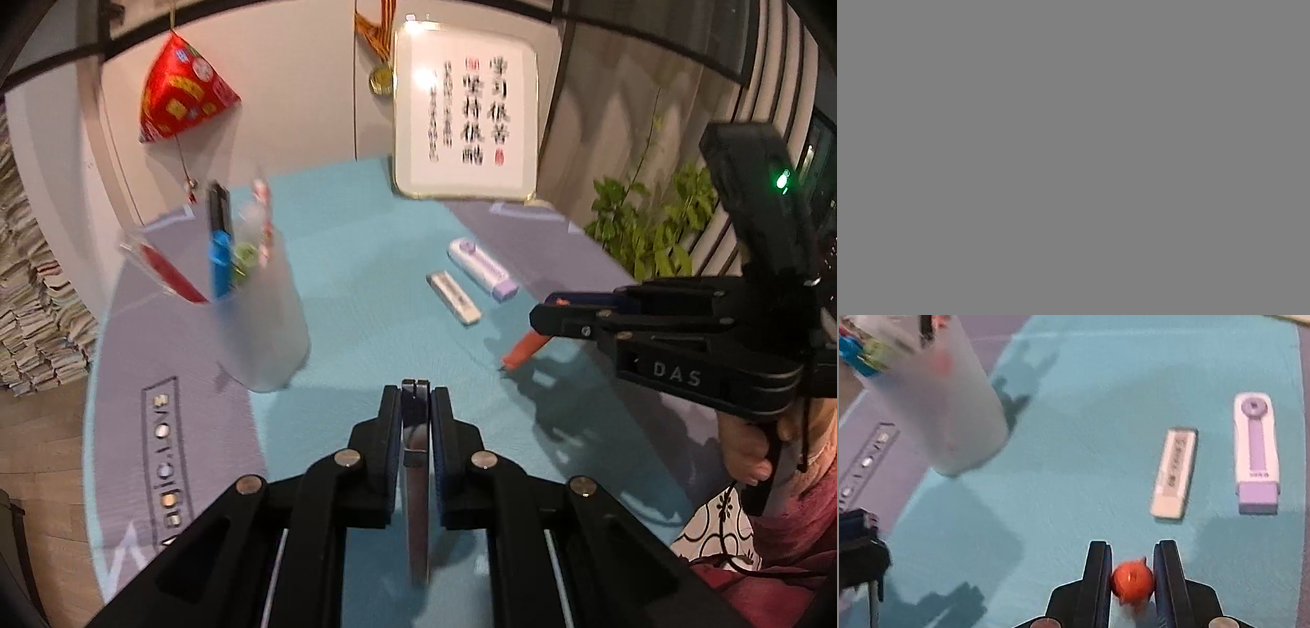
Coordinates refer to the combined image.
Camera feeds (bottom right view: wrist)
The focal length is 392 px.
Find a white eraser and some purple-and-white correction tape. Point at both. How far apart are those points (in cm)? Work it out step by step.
White eraser: pixel (1174, 472), depth ≈ 20.8 cm
Purple-and-white correction tape: pixel (1255, 456), depth ≈ 19.9 cm
Gap across the image ≈ 4.3 cm
Depth gap = 20.8 - 19.9 = 0.9 cm
Distance = sqrt(gap across the image^2 + depth gap^2) = sqrt(4.3^2 + 0.9^2) = 4.4 cm
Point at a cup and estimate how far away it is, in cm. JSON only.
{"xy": [944, 406], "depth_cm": 21.3}
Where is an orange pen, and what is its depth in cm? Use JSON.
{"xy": [1131, 581], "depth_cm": 11.0}
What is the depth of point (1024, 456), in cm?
25.0
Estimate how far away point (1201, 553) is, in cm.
18.6
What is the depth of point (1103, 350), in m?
0.307
